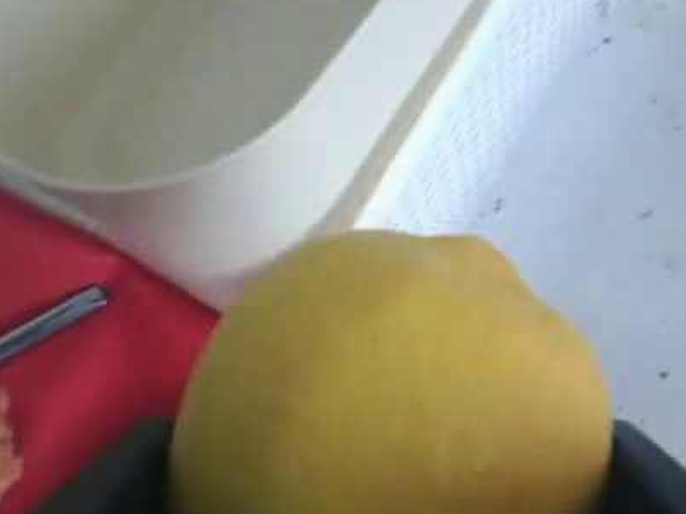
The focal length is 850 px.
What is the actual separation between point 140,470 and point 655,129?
0.911 ft

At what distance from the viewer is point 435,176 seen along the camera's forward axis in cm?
25.9

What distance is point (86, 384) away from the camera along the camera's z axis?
32.9 cm

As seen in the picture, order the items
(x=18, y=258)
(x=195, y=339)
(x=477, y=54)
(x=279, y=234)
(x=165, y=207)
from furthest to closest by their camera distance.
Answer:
(x=18, y=258) > (x=195, y=339) > (x=477, y=54) > (x=279, y=234) > (x=165, y=207)

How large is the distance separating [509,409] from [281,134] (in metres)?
0.119

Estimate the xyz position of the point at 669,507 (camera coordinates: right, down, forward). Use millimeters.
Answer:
(35, 27, 90)

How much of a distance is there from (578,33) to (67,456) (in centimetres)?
24.6

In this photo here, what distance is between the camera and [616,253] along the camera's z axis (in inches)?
12.22

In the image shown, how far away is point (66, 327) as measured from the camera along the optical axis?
339 millimetres

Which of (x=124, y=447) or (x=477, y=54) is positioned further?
(x=477, y=54)

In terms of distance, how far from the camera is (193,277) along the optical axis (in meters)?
0.274

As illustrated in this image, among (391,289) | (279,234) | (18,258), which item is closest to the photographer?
(391,289)

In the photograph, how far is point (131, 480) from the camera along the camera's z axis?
98mm

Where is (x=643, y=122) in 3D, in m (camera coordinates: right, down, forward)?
(0.117, -0.052, 0.327)

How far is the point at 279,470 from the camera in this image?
0.090 meters

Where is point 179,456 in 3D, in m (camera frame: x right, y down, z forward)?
(-0.020, 0.024, 0.104)

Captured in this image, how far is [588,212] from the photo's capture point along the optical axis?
12.52 inches

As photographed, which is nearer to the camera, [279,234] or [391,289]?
[391,289]

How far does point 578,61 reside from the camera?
330mm

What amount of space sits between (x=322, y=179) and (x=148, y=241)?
1.99 inches

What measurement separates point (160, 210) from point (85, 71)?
0.618 feet

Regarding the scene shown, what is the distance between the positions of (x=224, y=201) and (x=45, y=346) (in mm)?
163
